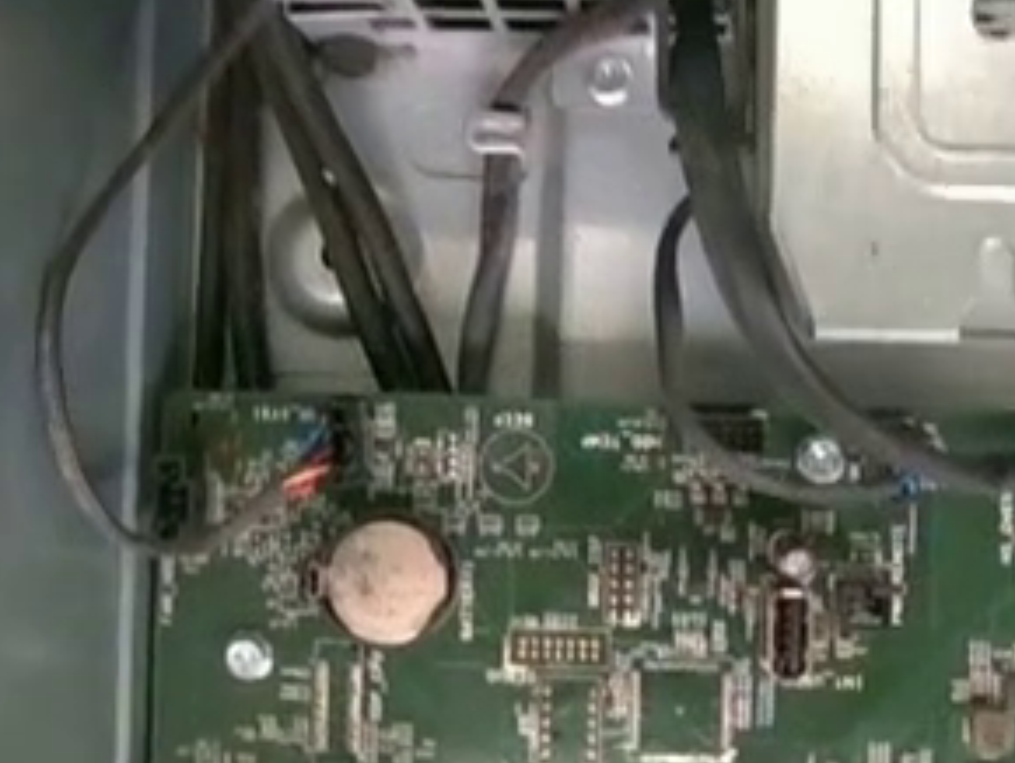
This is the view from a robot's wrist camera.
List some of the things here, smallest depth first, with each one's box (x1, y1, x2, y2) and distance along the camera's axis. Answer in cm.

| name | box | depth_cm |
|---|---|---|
| black cable | [256, 14, 448, 392] | 23.6 |
| silver metal bracket | [466, 105, 528, 161] | 24.4 |

